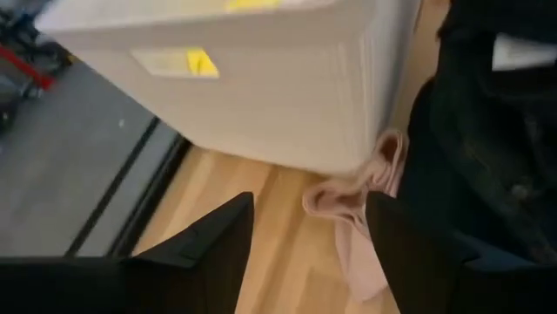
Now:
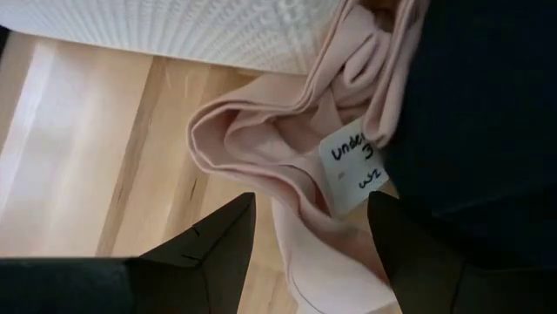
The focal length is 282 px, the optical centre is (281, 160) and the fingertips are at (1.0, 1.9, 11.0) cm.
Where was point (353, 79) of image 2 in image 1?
[377, 181]
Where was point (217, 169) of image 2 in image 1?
[315, 214]
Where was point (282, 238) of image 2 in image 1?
[343, 251]
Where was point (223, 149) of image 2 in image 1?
[316, 207]
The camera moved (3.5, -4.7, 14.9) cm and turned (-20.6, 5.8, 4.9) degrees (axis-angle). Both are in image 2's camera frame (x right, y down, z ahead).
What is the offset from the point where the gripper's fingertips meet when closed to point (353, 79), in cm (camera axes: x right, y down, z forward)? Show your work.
Same point in image 1: (377, 181)
Lens distortion: small
With the camera's turn undone = (377, 181) rotated by (20.6, -5.8, -4.9) degrees = (346, 71)
Parallax in y = 71 − 79 = -8 px, too small to triangulate
Depth by eye ≈ 11.7 cm
Right of the camera = (x − centre x) × depth ÷ focal length = (353 − 281) × 11.7 ÷ 282 = 3.0 cm
Down from the camera = (y − centre y) × depth ÷ focal length = (79 − 160) × 11.7 ÷ 282 = -3.4 cm
From the fingertips = (right, down, depth) − fingertips = (3.0, -3.4, 11.7) − (1.0, 1.9, 11.0) = (2.0, -5.3, 0.7) cm
Between the fingers? no
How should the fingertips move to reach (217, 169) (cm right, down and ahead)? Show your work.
Same point in image 1: (315, 214)
Lens distortion: small
With the camera's turn undone = (315, 214) rotated by (20.6, -5.8, -4.9) degrees = (286, 110)
Parallax in x = 286 − 217 = 69 px
Pixels from centre = 286 − 281 = 5 px
Depth = (focal length × move right − pixels from centre × move ahead) ÷ parallax = (282 × 3.5 − 5 × 14.9) ÷ 69 = (987 − 74.5) ÷ 69 = 912.5 ÷ 69 = 13.2 cm
Right of the camera = (x − centre x) × depth ÷ focal length = (217 − 281) × 13.2 ÷ 282 = -3.0 cm
Down from the camera = (y − centre y) × depth ÷ focal length = (169 − 160) × 13.2 ÷ 282 = 0.4 cm
From the fingertips = (right, down, depth) − fingertips = (-3.0, 0.4, 13.2) − (1.0, 1.9, 11.0) = (-4.0, -1.5, 2.2) cm
Between the fingers? no
